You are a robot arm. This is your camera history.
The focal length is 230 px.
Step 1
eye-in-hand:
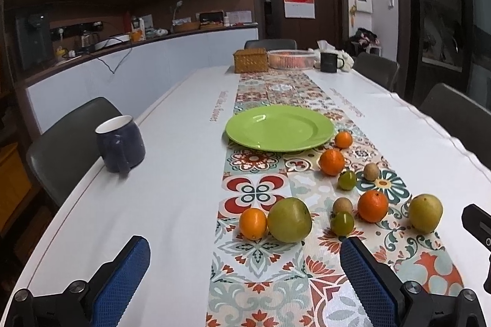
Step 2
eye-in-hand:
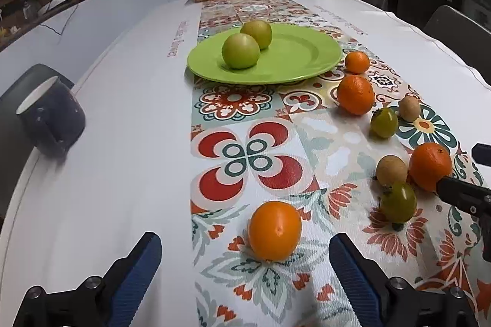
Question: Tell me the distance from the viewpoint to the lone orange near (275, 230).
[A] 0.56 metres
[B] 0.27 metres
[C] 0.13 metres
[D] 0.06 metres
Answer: C

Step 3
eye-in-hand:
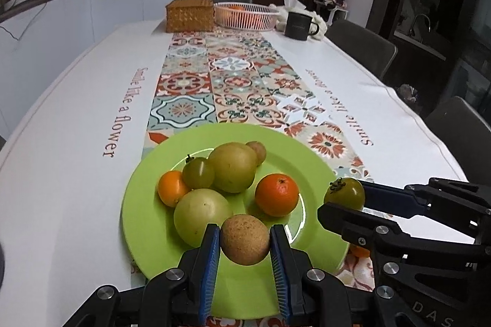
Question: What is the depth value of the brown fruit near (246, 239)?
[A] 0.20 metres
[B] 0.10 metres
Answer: B

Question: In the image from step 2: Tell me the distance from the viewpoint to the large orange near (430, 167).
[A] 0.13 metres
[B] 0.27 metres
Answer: A

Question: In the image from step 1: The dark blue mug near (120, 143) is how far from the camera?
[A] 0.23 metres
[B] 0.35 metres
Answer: B

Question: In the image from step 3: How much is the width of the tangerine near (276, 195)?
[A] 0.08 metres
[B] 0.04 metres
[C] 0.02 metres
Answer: B

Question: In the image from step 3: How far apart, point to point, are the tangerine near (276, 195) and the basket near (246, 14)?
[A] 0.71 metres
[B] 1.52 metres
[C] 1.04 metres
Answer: A

